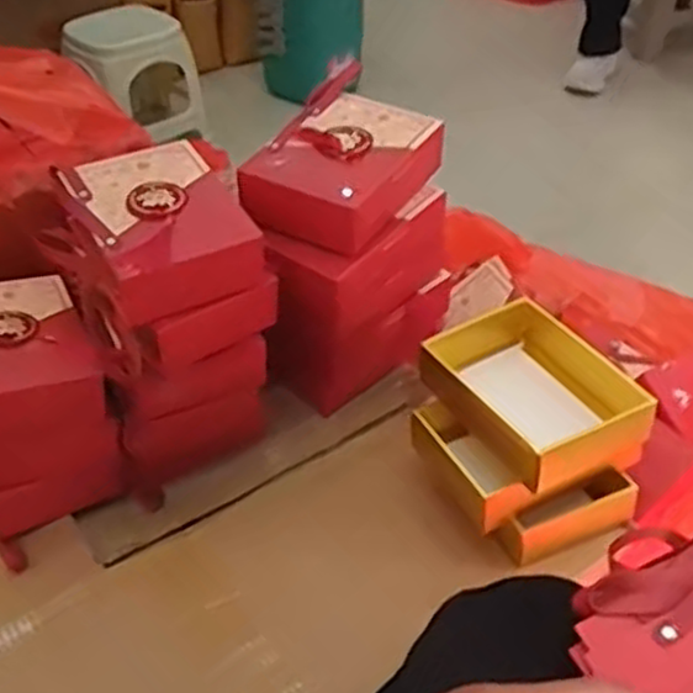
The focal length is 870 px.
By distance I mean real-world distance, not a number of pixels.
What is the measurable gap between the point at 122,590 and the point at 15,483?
0.456 ft

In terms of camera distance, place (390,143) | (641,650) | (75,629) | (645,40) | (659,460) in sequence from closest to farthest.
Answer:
(641,650), (75,629), (390,143), (659,460), (645,40)

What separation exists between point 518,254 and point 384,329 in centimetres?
42.9

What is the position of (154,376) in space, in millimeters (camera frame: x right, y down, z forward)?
(-172, 27, 774)

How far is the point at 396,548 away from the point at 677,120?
5.608 feet

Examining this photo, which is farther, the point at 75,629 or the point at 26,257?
the point at 26,257

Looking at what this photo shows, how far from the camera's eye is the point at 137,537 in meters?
0.84

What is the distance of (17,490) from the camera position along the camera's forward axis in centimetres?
78.7

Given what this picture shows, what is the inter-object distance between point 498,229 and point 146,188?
0.61 m

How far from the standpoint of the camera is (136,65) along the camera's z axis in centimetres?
184.7

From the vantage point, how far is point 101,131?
911mm

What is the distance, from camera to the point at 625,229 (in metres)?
1.96

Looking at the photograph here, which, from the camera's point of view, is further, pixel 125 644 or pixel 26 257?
pixel 26 257

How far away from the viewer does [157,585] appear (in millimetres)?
778

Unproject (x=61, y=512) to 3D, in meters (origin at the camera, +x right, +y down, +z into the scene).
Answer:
(-0.278, 0.162, 0.837)

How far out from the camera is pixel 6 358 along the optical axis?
2.514 ft

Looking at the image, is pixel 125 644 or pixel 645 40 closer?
pixel 125 644

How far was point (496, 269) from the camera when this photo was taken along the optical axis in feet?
3.53

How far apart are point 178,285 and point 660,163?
1.64 meters

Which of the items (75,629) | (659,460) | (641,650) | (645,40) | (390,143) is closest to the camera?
(641,650)

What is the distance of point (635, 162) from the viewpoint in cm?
210.2

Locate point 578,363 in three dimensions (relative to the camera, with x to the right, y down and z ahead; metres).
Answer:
(0.229, 0.017, 0.871)

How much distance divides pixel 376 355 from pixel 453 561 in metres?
0.25
